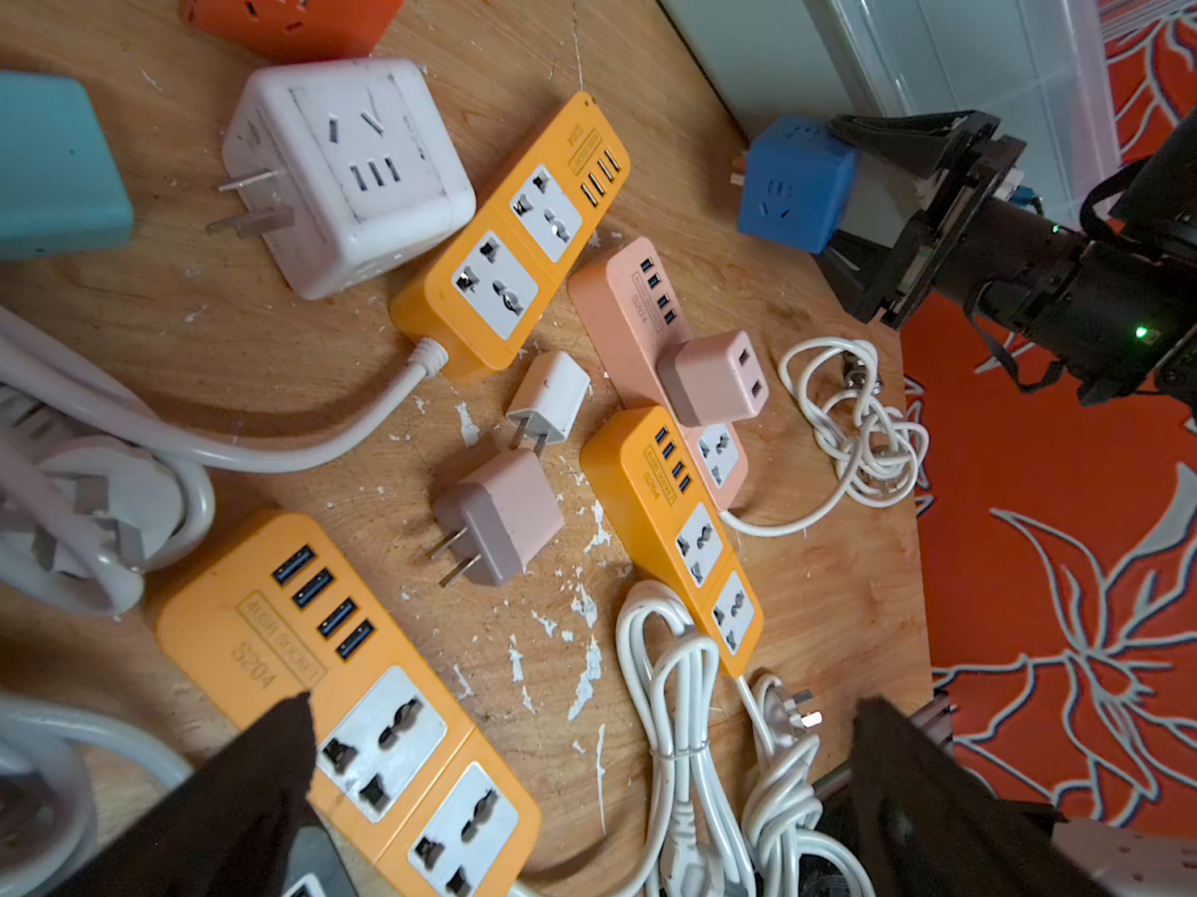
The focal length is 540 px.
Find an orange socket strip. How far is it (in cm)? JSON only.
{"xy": [273, 624], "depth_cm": 16.4}
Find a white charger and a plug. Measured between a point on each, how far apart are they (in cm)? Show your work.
White charger: pixel (343, 166), depth ≈ 16.7 cm
Plug: pixel (499, 513), depth ≈ 22.7 cm
Gap across the image ≈ 11.7 cm
Depth gap = 22.7 - 16.7 = 6.0 cm
Straight-line distance = √(gap across the image² + depth gap²) = √(11.7² + 6.0²) = 13.1 cm
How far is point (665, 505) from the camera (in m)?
0.295
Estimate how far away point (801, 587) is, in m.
0.444
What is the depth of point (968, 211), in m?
0.290
